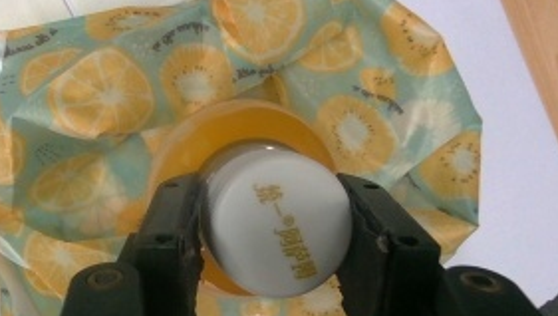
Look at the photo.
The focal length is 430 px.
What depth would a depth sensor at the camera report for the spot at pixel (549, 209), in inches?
The camera is 14.7 inches from the spot at pixel (549, 209).
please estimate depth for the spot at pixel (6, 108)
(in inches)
Roughly 7.0 inches.
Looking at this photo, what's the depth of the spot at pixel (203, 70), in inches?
8.9 inches, roughly.
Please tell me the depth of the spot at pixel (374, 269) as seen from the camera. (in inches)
It's about 3.2 inches away.
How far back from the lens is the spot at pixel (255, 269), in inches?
The depth is 3.5 inches.
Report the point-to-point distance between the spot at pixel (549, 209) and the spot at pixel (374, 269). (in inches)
~13.9 inches
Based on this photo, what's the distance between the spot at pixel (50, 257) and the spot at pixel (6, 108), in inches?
My estimate is 3.2 inches.
